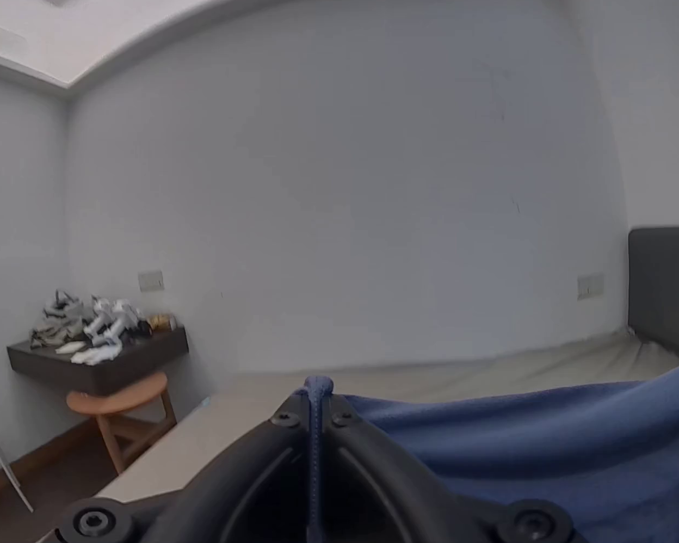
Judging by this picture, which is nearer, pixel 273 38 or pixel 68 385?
pixel 68 385

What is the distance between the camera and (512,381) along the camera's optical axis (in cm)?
100.9

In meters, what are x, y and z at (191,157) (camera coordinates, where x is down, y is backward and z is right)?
(-0.570, -1.351, -0.729)

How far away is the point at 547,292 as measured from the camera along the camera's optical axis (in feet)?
3.971

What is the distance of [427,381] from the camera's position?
114.5 cm

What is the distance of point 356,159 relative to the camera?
4.137 ft

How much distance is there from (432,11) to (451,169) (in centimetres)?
84.7

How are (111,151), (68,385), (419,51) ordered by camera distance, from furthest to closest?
(111,151) > (419,51) > (68,385)

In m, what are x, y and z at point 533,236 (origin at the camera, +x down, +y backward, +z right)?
(-0.149, -1.196, 0.860)

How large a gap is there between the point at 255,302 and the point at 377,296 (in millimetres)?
552

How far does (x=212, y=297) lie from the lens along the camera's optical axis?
1.411m

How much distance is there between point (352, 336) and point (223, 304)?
0.629 m

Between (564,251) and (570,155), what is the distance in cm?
45.1

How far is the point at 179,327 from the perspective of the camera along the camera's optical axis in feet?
4.705

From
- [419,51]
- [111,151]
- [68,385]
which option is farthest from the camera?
[111,151]

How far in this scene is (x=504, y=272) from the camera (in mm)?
1231

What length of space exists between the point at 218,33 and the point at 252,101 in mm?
532

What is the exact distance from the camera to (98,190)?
4.764ft

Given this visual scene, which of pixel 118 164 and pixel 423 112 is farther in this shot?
pixel 118 164

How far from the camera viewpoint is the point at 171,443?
809mm

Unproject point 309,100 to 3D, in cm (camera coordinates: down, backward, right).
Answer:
(-77.4, -125.4, -12.6)

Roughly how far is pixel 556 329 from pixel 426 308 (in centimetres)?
66.8

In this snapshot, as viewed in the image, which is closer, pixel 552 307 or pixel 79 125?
pixel 552 307
